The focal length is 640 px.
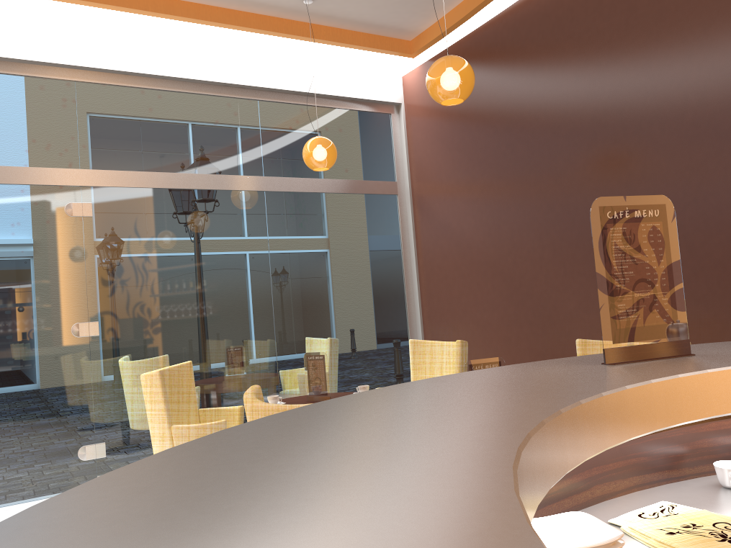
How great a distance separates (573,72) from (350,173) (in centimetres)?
255

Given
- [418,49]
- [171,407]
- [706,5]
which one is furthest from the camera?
[418,49]

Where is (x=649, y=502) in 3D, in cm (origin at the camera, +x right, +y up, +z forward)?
(61, -49, 137)

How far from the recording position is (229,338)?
5878mm

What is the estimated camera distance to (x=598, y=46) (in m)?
4.68

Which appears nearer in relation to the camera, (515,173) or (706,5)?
(706,5)

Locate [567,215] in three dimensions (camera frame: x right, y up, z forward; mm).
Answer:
(1594, 461, 5050)

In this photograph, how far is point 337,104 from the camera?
6675mm

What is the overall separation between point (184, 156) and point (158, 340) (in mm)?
1678

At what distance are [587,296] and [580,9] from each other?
217 centimetres

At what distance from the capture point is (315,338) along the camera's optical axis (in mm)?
6320

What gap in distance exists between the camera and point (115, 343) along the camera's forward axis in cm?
538

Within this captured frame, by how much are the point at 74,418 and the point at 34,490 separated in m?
0.60

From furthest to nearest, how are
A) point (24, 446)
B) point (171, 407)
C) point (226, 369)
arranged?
point (226, 369) > point (24, 446) > point (171, 407)

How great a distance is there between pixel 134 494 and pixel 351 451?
0.88 ft

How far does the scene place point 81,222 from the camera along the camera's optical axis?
17.5 feet

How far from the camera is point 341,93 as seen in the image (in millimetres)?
6618

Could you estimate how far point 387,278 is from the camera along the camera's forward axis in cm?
681

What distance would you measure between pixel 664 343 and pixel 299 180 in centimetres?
509

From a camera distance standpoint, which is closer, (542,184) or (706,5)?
(706,5)

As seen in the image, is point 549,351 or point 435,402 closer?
point 435,402

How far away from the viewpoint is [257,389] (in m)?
2.49

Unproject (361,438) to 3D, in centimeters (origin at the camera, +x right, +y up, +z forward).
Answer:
(-1, -23, 91)
